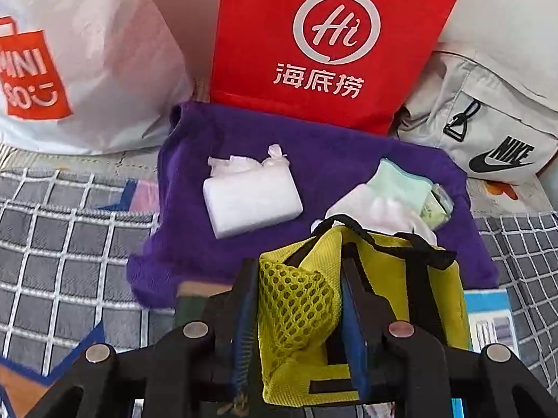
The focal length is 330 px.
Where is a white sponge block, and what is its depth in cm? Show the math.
Pixel: (251, 196)
Endpoints: (204, 202), (292, 177)
Size in the image = √((292 − 204)² + (202 − 177)²) = 91 px
Actual size ≈ 8.3 cm
Depth = focal length × actual size ÷ size in the image = 330 × 8.3 ÷ 91 = 30.1 cm
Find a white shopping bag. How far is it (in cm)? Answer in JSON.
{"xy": [62, 27], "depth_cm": 16.5}
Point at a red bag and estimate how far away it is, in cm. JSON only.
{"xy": [339, 27], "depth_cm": 28.6}
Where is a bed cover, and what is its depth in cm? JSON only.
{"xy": [35, 268], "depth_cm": 21.6}
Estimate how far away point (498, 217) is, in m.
0.419
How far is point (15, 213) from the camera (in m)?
0.232
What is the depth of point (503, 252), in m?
0.375
